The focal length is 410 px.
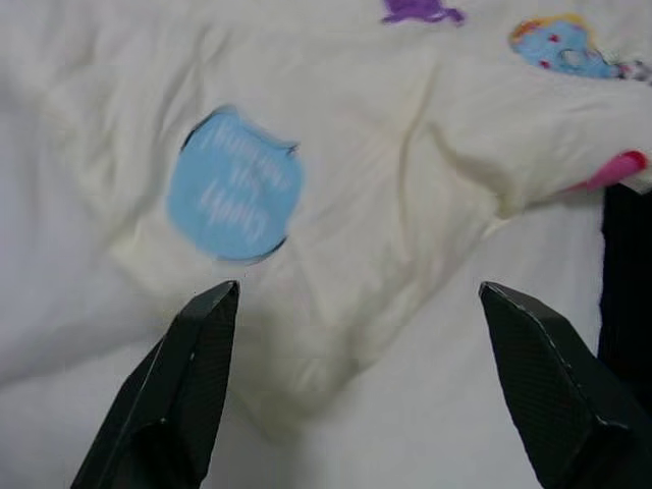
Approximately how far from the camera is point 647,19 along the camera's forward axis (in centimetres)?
51.2

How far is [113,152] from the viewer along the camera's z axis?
0.688ft

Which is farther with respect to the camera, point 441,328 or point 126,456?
point 441,328

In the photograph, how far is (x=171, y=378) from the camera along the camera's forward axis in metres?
0.073

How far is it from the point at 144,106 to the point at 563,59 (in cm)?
43.6

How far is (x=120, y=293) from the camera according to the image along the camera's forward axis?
21.8 centimetres

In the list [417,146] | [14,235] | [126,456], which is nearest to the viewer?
[126,456]

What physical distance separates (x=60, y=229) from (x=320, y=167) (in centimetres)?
14.9

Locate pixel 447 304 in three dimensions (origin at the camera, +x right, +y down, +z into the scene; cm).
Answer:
(9.3, 5.0, 31.3)

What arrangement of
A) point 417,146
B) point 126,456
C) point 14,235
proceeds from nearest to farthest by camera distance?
1. point 126,456
2. point 14,235
3. point 417,146

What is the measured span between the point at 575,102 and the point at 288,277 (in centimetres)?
23.5

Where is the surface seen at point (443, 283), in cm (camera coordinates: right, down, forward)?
(8.3, 3.2, 28.8)

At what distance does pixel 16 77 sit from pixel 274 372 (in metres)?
0.198

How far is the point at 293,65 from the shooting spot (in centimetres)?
28.1

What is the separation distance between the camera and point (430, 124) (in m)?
0.282

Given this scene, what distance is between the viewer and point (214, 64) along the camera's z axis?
253mm

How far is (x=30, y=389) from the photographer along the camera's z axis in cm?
21.6

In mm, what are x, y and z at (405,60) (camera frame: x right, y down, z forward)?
(58, -129, 296)

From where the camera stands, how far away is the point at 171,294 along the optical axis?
0.223 meters

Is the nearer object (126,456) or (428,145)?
(126,456)

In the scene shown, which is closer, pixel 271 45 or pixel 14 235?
pixel 14 235

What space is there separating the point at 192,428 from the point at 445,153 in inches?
9.89
